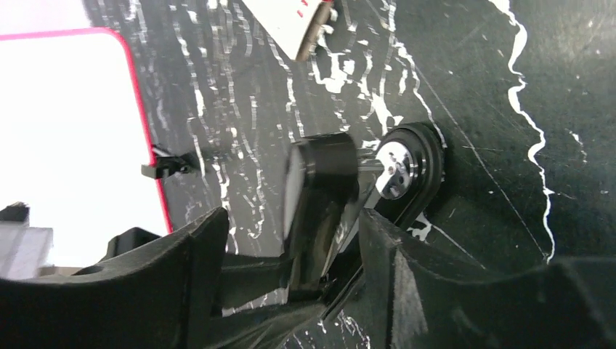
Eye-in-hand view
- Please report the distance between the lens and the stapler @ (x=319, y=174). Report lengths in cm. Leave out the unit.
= 12.3
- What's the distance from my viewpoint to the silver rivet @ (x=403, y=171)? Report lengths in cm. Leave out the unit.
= 14.8
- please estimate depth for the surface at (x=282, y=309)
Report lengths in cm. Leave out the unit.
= 18.9
